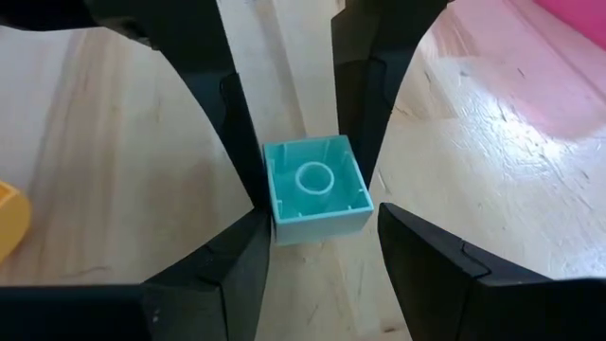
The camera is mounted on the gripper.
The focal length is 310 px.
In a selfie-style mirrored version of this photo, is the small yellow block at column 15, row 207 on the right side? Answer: Yes.
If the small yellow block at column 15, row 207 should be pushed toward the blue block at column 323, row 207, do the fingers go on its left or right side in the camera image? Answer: Left.
